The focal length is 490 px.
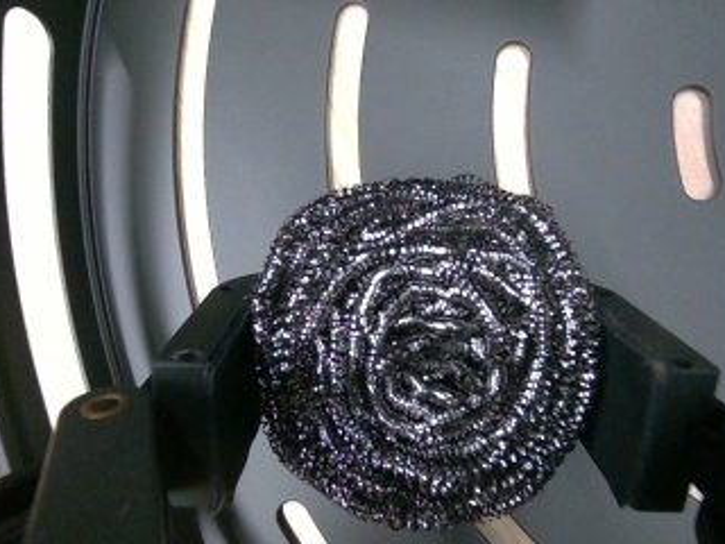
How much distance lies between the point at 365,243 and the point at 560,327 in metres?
0.03

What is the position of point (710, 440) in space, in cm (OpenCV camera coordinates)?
(4.6, 2.2, 6.5)

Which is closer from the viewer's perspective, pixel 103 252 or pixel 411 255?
pixel 411 255

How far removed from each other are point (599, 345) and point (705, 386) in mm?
14

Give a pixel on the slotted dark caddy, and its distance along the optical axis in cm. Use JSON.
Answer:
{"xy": [606, 137], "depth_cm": 11.6}

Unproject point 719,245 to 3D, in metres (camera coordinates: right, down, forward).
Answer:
(0.082, -0.006, 0.113)

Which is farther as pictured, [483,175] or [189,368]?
[483,175]

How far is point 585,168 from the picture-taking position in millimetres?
117

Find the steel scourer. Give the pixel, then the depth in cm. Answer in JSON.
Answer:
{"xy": [427, 361], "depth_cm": 6.7}

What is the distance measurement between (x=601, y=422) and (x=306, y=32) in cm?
10.9

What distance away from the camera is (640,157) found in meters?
0.12

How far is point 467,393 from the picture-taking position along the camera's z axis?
0.223ft

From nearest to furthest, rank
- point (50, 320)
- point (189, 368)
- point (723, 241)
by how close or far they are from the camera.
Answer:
point (189, 368) < point (723, 241) < point (50, 320)

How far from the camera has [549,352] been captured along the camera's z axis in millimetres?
69

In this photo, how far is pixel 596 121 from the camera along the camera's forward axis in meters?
0.12

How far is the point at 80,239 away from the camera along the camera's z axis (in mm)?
130

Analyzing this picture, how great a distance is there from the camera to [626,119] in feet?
0.38

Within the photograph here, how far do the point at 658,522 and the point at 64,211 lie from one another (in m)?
0.16

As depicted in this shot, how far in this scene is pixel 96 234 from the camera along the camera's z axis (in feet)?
0.42
